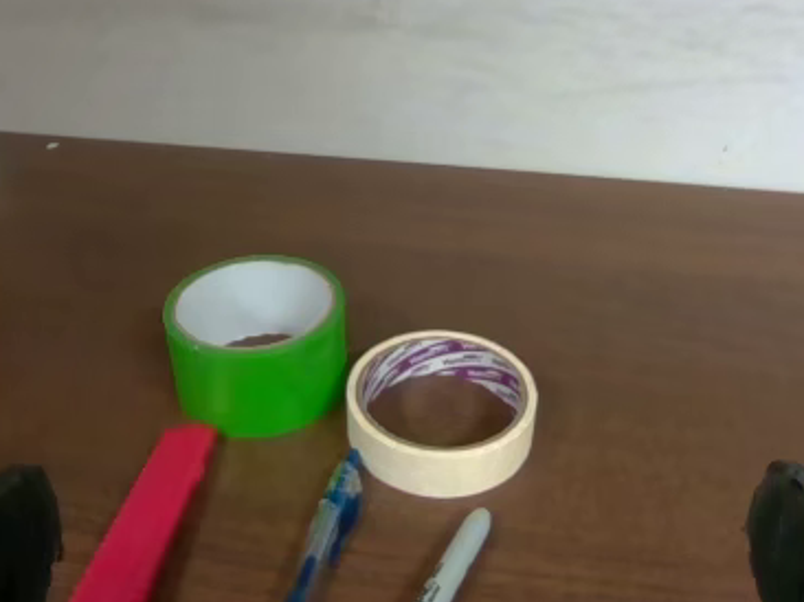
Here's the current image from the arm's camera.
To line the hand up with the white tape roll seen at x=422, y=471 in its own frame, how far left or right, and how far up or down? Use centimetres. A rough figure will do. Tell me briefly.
It's 1cm right and 15cm down.

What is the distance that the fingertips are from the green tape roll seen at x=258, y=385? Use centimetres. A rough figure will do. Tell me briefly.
About 24cm straight-line.

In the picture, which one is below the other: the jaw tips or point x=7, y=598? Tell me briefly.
In the picture, point x=7, y=598 is below the jaw tips.

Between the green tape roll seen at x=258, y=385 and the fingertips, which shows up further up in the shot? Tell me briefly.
In the shot, the green tape roll seen at x=258, y=385 appears further up.

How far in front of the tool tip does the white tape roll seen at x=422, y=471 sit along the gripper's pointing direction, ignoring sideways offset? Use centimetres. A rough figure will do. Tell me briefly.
Around 16cm forward.

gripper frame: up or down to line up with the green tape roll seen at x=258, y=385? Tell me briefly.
It's down.

